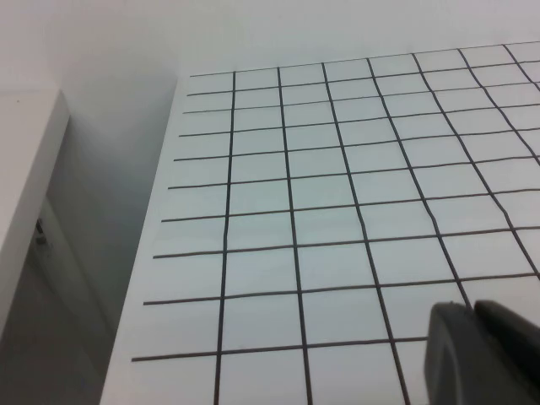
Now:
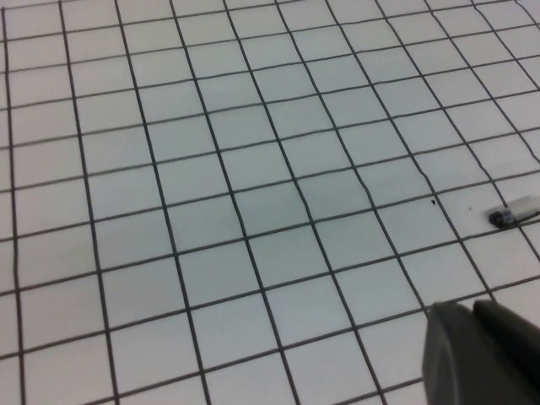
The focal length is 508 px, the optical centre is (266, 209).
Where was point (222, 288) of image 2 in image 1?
hidden
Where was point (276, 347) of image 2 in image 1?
hidden
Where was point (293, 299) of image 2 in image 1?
hidden
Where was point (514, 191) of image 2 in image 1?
out of view
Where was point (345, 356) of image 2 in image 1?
hidden
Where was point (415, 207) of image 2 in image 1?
out of view
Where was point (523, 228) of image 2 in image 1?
out of view
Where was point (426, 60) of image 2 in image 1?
out of view
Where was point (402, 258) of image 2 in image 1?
out of view
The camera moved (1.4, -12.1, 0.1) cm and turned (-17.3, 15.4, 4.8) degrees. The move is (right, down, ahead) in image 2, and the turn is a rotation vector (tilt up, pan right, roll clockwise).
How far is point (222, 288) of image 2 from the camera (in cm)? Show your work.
Match in image 1: hidden, so can't triangulate
Depth ≈ 40.9 cm
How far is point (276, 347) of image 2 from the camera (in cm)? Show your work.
Match in image 1: hidden, so can't triangulate
Depth ≈ 38.6 cm
